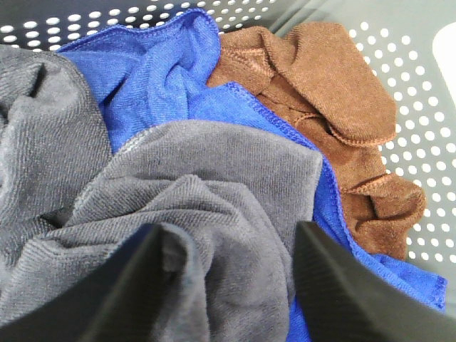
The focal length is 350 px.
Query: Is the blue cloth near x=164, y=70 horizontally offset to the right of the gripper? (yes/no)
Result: No
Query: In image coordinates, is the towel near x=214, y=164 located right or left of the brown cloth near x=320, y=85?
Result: left
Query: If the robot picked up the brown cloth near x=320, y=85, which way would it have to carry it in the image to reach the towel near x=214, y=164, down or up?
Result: down
